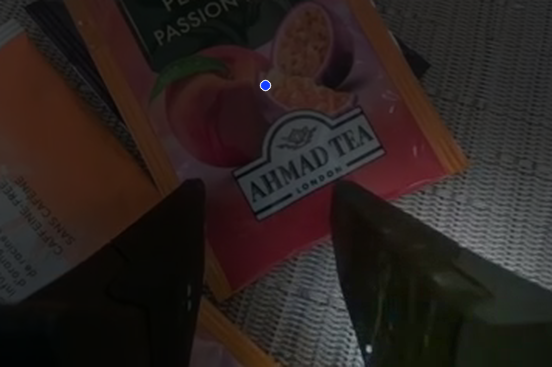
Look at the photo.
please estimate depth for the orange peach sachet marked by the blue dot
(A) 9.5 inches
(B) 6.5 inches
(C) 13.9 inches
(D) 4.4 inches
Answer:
(D)
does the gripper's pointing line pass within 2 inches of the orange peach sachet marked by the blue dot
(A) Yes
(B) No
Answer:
(A)
